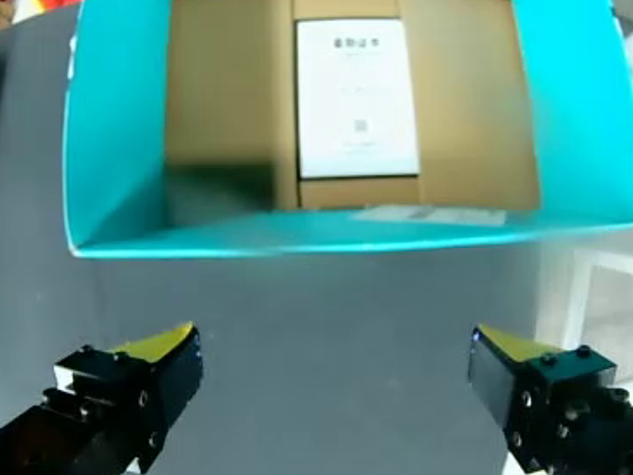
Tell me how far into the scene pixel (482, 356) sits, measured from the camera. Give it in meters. Pixel (482, 356) has a depth from the camera of 0.103 m.
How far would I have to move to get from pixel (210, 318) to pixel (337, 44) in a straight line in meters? Between pixel (210, 318) and pixel (337, 44), the distance is 0.305 m.
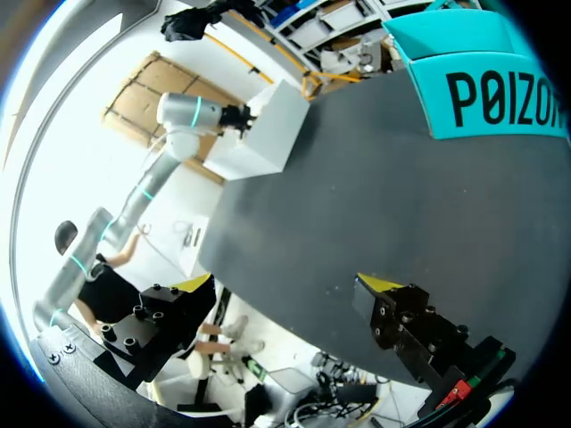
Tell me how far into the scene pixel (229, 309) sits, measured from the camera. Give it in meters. Pixel (229, 309) has a depth from the camera of 1.621 m.
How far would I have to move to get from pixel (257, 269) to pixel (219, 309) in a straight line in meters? Between pixel (257, 269) and pixel (219, 309), the distance is 1.609 m.
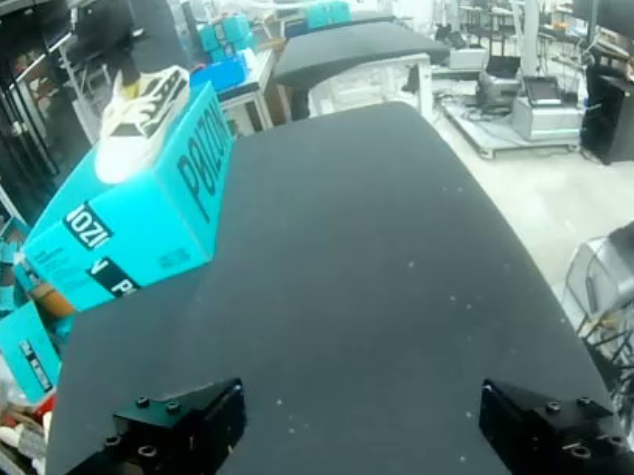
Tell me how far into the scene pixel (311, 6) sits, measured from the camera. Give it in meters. Pixel (311, 6) has a depth from the camera of 2.258 m.
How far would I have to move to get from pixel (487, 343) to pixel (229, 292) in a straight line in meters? Between pixel (487, 343) and pixel (229, 292), the distance is 0.291 m.
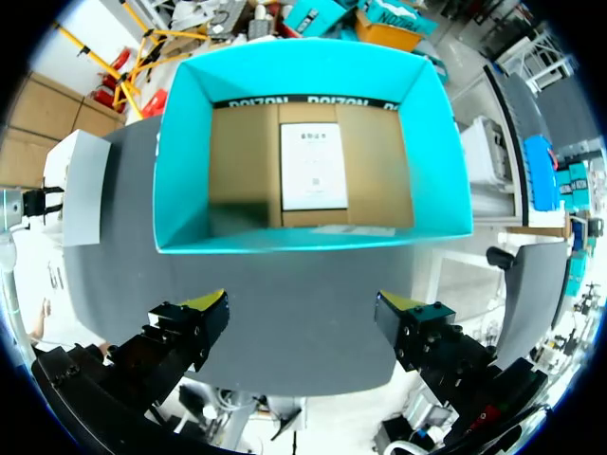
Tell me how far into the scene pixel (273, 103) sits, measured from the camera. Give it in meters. Pixel (273, 103) has a depth from the camera of 0.342 m.
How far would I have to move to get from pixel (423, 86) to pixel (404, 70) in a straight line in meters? Between pixel (423, 86) and pixel (404, 70), the distance is 0.042 m.
